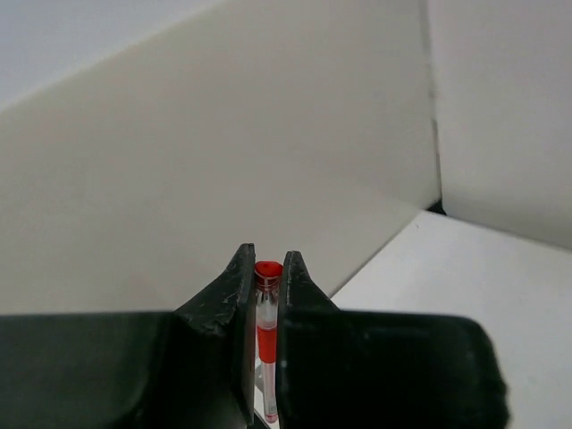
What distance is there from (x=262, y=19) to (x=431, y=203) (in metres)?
0.604

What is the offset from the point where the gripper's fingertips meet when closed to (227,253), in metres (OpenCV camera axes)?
(-0.078, 0.035, 0.356)

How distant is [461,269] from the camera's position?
641 millimetres

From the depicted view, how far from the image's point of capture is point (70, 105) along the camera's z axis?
337 millimetres

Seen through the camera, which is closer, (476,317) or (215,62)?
(215,62)

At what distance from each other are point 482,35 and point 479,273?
400mm

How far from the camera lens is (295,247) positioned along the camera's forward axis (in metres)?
0.594

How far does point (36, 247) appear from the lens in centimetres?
34.8

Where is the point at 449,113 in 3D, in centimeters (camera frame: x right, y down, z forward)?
(32.2, -20.5, 68.7)

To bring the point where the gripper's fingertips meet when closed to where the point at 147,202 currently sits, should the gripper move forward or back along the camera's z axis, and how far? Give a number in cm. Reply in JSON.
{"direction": "forward", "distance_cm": 25.9}

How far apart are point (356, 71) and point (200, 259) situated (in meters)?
0.382

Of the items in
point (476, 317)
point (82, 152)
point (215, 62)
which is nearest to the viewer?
point (82, 152)

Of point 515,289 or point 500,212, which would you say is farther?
point 500,212

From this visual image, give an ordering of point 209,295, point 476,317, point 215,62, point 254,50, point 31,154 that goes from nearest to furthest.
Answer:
point 209,295 < point 31,154 < point 215,62 < point 254,50 < point 476,317

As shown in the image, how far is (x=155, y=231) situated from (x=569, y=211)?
0.704 metres

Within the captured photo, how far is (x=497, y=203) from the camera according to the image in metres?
0.730

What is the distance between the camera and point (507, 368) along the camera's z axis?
0.483m

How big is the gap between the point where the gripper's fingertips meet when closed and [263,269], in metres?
0.032

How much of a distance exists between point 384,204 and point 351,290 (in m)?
0.190

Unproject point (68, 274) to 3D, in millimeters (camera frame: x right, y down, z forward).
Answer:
(-234, 61, 374)

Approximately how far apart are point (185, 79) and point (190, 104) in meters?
0.027

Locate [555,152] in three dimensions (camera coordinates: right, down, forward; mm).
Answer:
(458, -111, 589)

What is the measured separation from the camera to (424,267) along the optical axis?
0.672 metres

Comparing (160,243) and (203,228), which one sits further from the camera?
(203,228)

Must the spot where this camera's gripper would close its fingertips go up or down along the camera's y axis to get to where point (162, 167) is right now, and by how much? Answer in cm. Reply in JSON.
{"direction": "up", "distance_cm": 7.5}

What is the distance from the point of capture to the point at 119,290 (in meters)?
0.416

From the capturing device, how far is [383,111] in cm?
63.5
